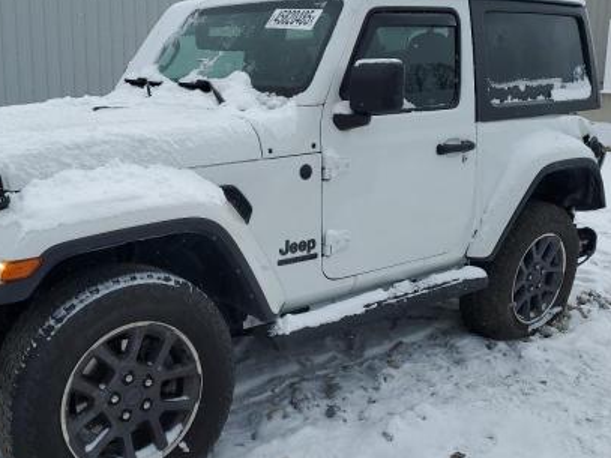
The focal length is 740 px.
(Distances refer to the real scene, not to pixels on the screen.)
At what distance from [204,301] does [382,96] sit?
1.08m

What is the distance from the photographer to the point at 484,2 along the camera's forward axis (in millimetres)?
3859

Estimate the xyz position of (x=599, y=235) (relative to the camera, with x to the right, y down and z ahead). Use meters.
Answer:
(2.48, 0.05, 6.50)

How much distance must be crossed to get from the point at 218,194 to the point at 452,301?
8.74 feet

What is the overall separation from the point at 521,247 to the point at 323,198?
1.52 metres

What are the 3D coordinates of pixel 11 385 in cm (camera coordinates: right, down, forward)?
(-95, 50, 231)

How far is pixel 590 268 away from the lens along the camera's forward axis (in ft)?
18.4

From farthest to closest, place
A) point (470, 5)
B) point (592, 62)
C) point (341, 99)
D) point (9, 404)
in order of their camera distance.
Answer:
point (592, 62), point (470, 5), point (341, 99), point (9, 404)

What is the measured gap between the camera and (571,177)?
449cm

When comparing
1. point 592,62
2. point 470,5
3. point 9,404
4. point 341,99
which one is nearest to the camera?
point 9,404

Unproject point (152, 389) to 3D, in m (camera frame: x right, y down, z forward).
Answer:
(-0.55, 0.57, 2.61)

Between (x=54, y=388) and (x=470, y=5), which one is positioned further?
(x=470, y=5)

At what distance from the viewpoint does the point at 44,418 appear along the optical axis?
2.35 meters

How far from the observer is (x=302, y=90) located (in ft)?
10.3

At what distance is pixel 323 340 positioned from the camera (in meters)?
4.21

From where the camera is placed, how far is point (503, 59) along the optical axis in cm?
397

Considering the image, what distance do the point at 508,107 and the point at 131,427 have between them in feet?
8.29

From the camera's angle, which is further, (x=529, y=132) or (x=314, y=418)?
(x=529, y=132)

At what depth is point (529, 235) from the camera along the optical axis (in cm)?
420

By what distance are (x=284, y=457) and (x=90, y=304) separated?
3.59ft

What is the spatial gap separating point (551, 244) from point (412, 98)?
4.71ft

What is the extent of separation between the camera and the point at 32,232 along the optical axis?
222cm

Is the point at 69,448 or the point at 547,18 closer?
the point at 69,448
